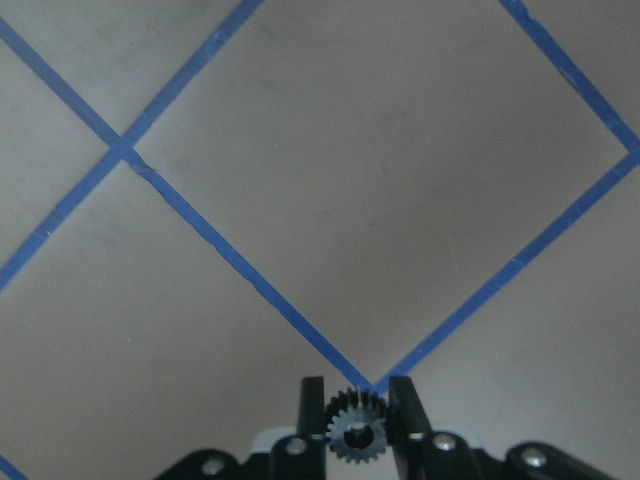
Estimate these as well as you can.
Prompt: i need the depth for the spot at 132,274
[A] 492mm
[B] 323mm
Response: B

Prompt: Depth estimate for the spot at 308,100, please.
[A] 300mm
[B] 566mm
Response: A

Prompt: Say how far the spot at 132,274 is from the spot at 85,94.
[A] 18mm
[B] 123mm
[C] 65mm
[D] 34mm
Response: B

Prompt: Estimate how far from the lens the spot at 6,20 is.
[A] 141mm
[B] 31mm
[C] 297mm
[D] 66mm
Response: C

Prompt: Report the depth value at the spot at 235,38.
[A] 295mm
[B] 602mm
[C] 71mm
[D] 144mm
Response: A

Prompt: Distance of the spot at 85,94 from the lens?
[A] 574mm
[B] 303mm
Response: B

Prompt: Find out if the spot at 471,267 is farther than 400mm from the camera
[A] No
[B] Yes
Response: A

Prompt: Estimate how far from the lens the spot at 360,61 is.
[A] 547mm
[B] 1015mm
[C] 295mm
Response: C

